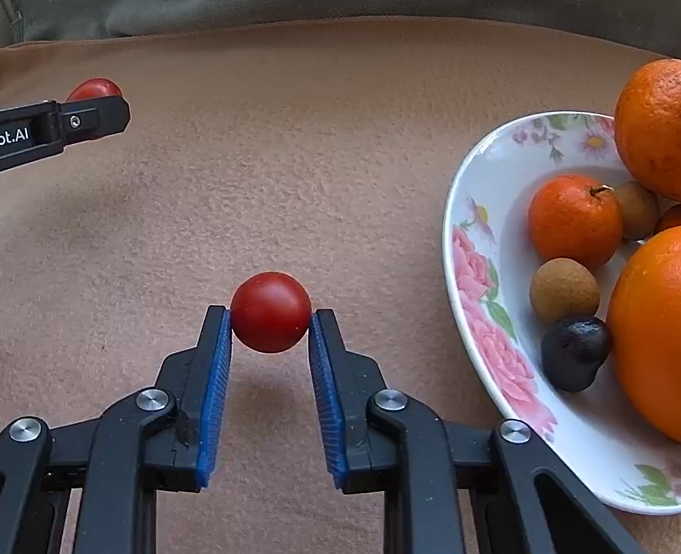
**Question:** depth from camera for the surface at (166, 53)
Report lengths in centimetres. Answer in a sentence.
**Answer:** It's 28.1 cm away.

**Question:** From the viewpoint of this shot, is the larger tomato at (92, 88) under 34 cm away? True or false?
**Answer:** True

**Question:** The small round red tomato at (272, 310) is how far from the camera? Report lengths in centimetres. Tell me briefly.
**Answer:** 11.5 cm.

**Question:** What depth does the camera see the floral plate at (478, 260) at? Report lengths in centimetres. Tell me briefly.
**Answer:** Around 13.9 cm.

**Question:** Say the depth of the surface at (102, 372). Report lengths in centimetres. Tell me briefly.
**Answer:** About 14.3 cm from the camera.

